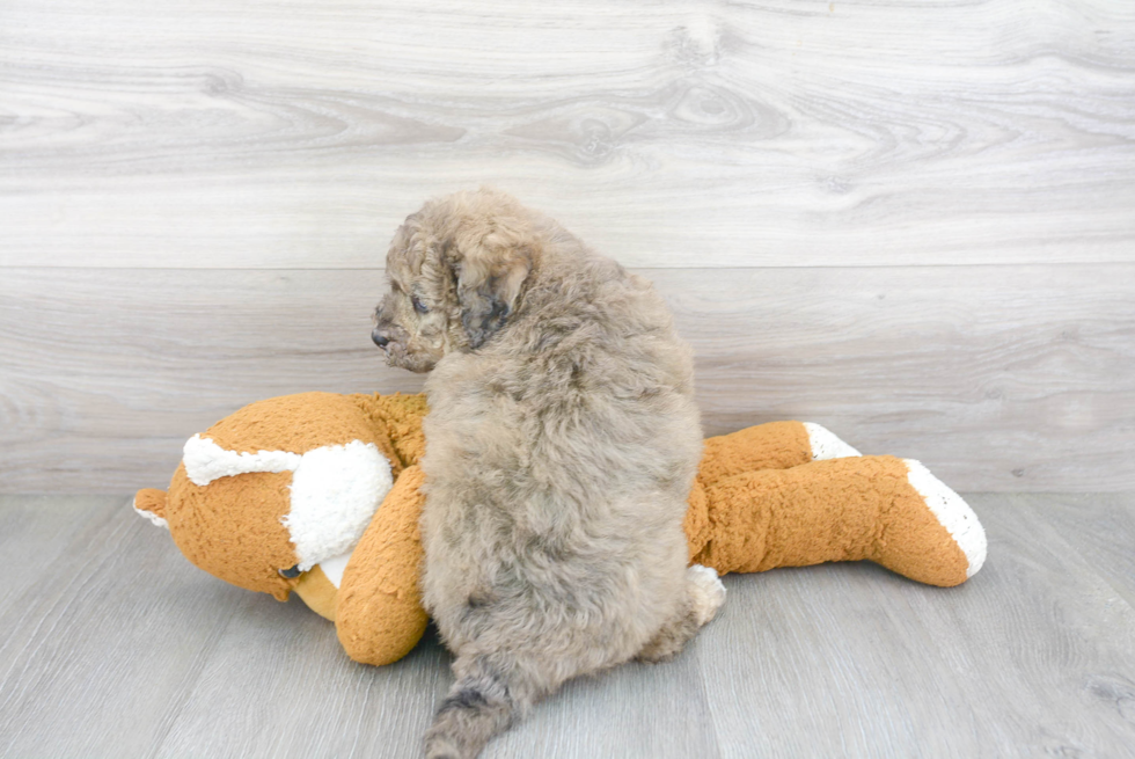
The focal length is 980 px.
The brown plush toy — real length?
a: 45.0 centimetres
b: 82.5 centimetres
a
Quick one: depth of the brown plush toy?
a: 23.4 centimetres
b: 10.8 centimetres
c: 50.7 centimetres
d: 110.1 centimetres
c
